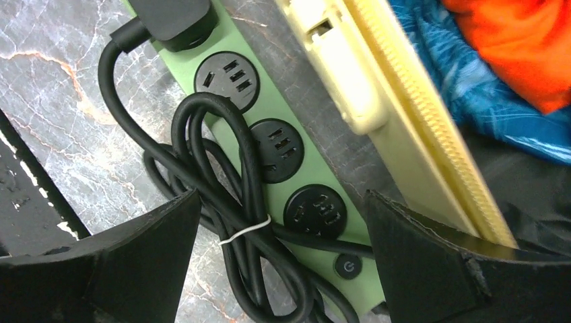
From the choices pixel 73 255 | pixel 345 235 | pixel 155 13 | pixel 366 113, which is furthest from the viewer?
pixel 345 235

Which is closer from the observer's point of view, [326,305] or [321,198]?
[321,198]

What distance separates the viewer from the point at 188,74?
0.161 metres

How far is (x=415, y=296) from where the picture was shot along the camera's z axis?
0.092 meters

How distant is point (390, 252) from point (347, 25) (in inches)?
3.28

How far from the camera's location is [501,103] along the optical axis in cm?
14.9

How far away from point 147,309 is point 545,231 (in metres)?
0.222

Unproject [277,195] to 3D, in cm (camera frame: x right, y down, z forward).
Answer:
(-0.4, 1.9, 16.6)

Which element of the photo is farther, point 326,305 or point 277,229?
point 326,305

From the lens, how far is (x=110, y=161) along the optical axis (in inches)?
7.39

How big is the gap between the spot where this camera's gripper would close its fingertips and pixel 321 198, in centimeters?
2.8

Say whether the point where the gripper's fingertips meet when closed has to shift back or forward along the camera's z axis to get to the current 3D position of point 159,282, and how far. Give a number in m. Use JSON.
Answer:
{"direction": "back", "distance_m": 0.049}

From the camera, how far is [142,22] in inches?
5.55

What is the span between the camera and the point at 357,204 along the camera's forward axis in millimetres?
198

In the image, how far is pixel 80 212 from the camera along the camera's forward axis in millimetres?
187

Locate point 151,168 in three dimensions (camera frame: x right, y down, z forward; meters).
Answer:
(-0.080, 0.004, 0.175)

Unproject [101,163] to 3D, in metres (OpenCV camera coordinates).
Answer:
(-0.118, 0.001, 0.187)

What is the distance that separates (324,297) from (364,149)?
97 millimetres

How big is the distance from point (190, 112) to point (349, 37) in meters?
0.082

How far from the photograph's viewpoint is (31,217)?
0.185 meters

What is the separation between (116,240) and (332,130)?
0.146 meters

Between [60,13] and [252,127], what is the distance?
14.7cm

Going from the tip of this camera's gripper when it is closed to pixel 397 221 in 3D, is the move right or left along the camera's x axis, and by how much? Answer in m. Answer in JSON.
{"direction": "right", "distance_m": 0.043}

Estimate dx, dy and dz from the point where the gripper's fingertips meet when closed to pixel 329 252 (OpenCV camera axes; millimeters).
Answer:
(27, 33, 12)

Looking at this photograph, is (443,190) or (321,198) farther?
(321,198)

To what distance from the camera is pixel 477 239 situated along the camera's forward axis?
0.270 feet

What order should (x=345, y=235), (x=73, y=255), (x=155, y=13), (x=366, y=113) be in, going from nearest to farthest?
1. (x=73, y=255)
2. (x=366, y=113)
3. (x=155, y=13)
4. (x=345, y=235)
